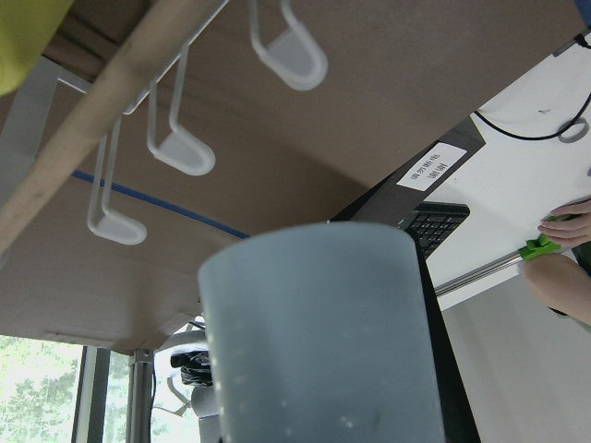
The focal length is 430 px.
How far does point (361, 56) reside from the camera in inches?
13.76

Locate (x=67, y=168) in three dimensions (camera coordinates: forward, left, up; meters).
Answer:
(0.168, 0.090, 0.020)

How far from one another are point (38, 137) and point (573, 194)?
82.8 cm

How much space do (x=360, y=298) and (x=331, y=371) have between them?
0.02 m

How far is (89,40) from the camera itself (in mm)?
305

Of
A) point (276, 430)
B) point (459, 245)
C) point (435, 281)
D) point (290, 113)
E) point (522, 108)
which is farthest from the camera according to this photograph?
point (435, 281)

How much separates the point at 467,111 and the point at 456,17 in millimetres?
107

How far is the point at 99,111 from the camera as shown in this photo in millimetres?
149

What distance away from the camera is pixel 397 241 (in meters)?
0.13

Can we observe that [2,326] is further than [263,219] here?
Yes

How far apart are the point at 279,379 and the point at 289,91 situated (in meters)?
0.30

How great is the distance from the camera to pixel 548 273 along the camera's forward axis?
906 millimetres

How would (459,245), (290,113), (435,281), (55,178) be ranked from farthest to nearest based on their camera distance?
(435,281)
(459,245)
(290,113)
(55,178)

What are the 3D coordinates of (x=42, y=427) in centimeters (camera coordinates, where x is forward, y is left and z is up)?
(184.8, 110.4, -90.5)

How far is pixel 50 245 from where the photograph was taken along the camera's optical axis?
0.49 m

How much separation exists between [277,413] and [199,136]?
12.56 inches

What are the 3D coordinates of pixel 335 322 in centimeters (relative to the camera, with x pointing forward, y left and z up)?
(11.1, -1.0, -2.7)

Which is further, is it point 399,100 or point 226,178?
point 226,178

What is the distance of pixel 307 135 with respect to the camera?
1.346 ft

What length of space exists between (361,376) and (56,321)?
0.65 meters

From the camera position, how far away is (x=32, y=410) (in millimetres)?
1851

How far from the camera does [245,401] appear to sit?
0.12 meters

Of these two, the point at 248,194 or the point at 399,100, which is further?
the point at 248,194
